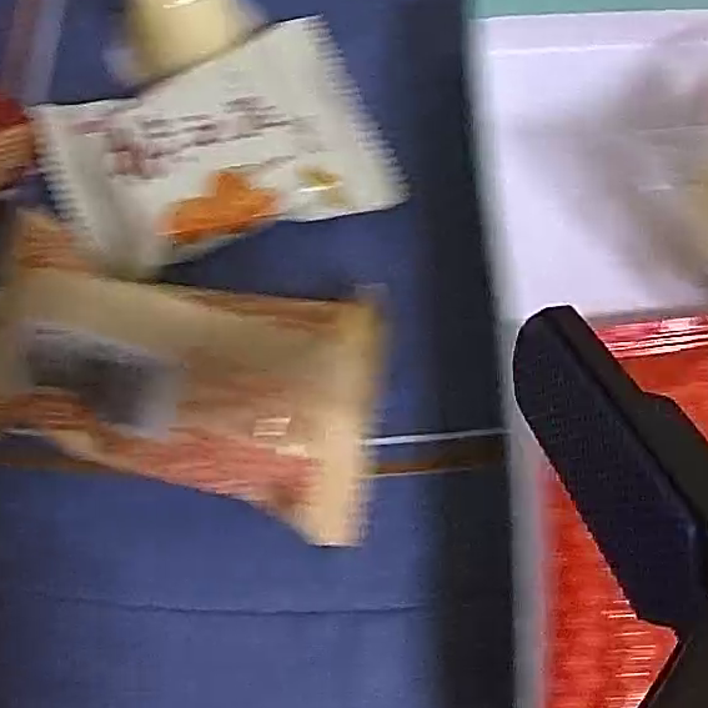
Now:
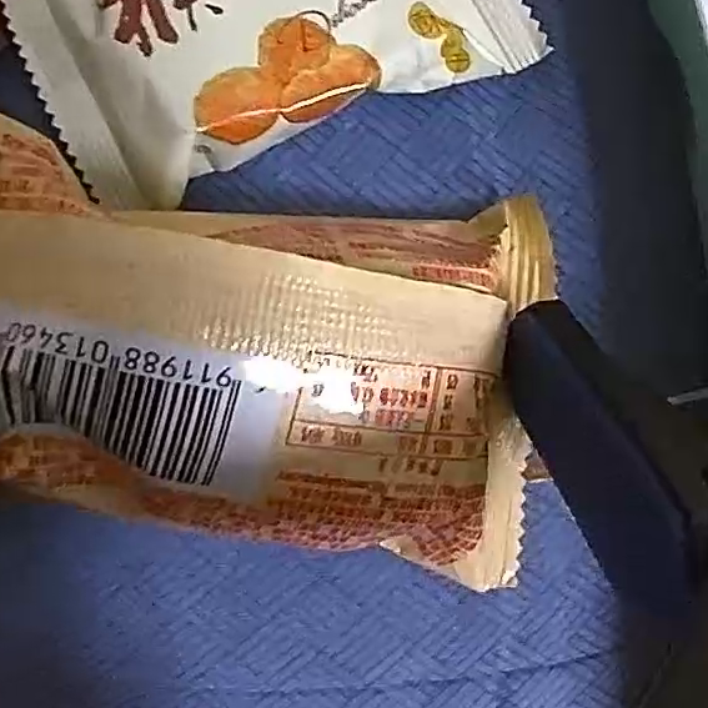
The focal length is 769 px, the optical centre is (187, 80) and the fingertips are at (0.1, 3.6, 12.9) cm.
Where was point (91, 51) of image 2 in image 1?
[101, 180]
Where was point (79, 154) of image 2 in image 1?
[90, 243]
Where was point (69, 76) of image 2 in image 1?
[86, 194]
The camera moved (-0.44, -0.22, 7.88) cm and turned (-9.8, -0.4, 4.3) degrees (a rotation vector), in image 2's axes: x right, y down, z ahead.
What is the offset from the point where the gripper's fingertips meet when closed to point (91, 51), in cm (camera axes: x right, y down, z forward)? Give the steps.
Match in image 1: (101, 180)
Lens distortion: small
Without the rotation = (101, 180) rotated by (9.8, 0.4, -4.3) degrees = (110, 54)
Parallax in x = 110 - 91 = 19 px
Pixels from centre = 110 - 187 = -77 px
Depth = (focal length * move right - pixels from centre * move ahead) / parallax = (769 * (-0.44) - (-77) * 7.88) / 19 = (-338.36 - (-606.76)) / 19 = 268.4 / 19 = 14.1 cm
Right of the camera = (x - centre x) * depth / focal length = (91 - 187) * 14.1 / 769 = -1.8 cm
Down from the camera = (y - centre y) * depth / focal length = (51 - 80) * 14.1 / 769 = -0.5 cm
Offset = (right, down, depth) - fingertips = (-1.8, -0.5, 14.1) - (0.1, 3.6, 12.9) = (-1.9, -4.1, 1.2) cm
Is that point where the fingertips would close? no
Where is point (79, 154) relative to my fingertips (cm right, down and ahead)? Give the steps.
Match in image 1: (90, 243)
Lens distortion: too large to triangulate
Depth ≈ 13.8 cm
Right of the camera = (x - centre x) * depth / focal length = (79 - 187) * 13.8 / 769 = -1.9 cm
Down from the camera = (y - centre y) * depth / focal length = (154 - 80) * 13.8 / 769 = 1.3 cm
Offset = (right, down, depth) - fingertips = (-1.9, 1.3, 13.8) - (0.1, 3.6, 12.9) = (-2.0, -2.3, 0.9) cm
Is that point where the fingertips would close? no
